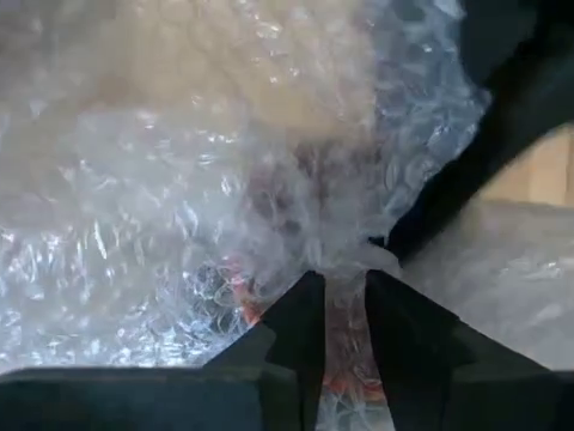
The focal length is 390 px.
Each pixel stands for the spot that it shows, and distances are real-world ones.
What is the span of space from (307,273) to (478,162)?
0.197ft

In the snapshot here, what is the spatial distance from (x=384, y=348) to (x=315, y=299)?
1.9 centimetres

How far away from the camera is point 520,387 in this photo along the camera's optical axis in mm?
39

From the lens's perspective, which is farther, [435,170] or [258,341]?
[435,170]

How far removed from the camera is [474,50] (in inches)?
3.82

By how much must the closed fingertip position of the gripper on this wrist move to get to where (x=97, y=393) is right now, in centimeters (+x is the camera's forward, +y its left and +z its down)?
(-7.3, 3.4, -0.4)

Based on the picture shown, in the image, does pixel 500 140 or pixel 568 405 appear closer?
pixel 568 405

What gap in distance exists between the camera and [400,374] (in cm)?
7.6

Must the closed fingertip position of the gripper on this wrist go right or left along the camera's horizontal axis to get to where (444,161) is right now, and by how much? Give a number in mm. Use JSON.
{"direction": "right", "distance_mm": 31}

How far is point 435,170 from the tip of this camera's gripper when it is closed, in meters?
0.04

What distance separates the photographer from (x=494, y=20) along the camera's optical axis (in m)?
0.09

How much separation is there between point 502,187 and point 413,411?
286mm

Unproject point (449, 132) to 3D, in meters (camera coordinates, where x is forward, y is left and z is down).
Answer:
(0.112, -0.048, -0.025)

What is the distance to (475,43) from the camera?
3.77 inches

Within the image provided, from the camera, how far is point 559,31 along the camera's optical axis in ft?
0.31

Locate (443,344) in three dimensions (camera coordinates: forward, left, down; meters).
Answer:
(0.063, -0.026, 0.021)

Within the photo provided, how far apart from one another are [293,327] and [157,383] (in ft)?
0.13

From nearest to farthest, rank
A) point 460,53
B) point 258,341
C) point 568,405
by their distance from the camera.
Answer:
point 568,405 → point 258,341 → point 460,53

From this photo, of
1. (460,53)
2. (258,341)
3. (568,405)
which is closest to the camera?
(568,405)

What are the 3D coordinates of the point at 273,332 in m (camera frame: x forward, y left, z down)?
(0.068, 0.002, 0.021)

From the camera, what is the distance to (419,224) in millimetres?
120

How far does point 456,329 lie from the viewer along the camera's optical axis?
0.07 meters

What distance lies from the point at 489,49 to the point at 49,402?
113mm

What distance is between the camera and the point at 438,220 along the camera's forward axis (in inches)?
4.68

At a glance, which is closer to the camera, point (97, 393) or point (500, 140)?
point (97, 393)

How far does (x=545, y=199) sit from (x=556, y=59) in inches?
10.42
